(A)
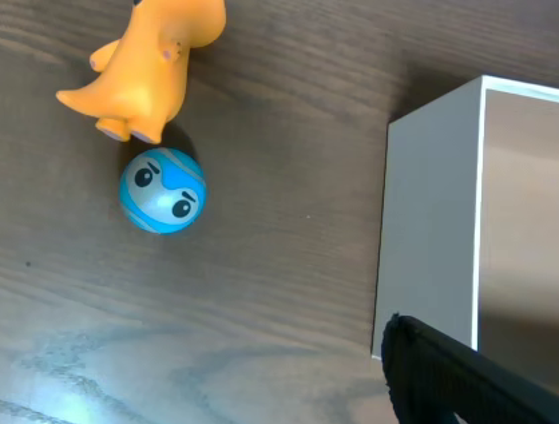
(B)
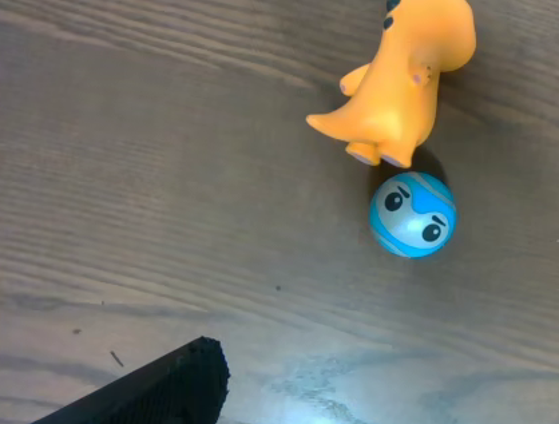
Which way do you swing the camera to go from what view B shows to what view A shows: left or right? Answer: right
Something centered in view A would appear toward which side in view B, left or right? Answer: right
